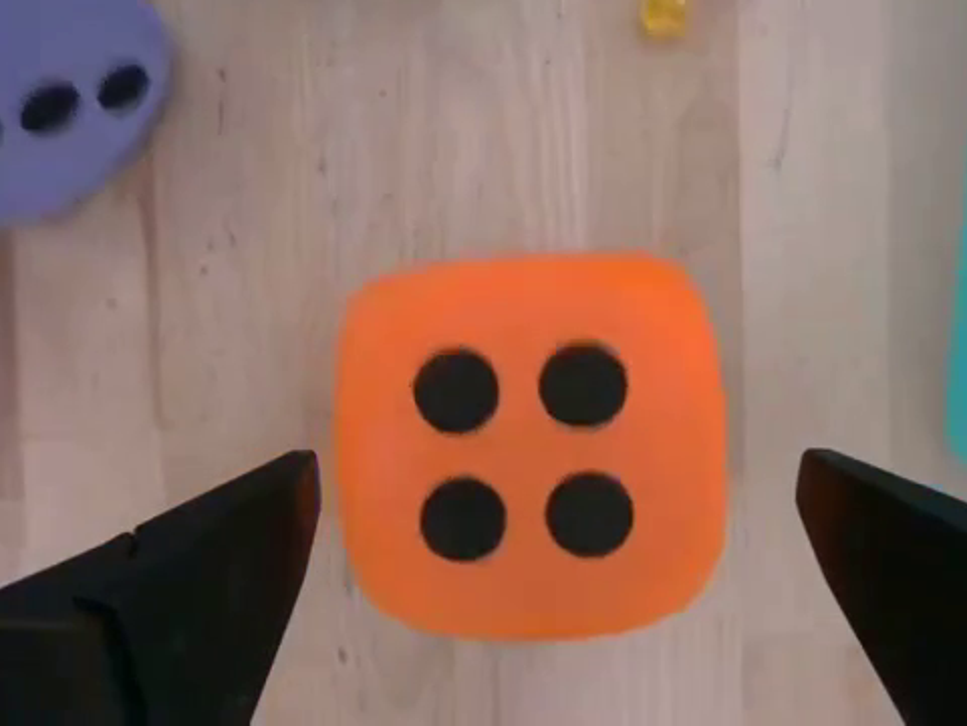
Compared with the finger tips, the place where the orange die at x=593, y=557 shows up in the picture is lower.
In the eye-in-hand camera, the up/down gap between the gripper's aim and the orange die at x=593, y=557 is 1 in down.
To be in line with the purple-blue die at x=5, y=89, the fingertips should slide 5 in to the left.
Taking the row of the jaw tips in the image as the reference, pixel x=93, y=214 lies above it.
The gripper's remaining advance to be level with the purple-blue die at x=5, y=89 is 3 in.
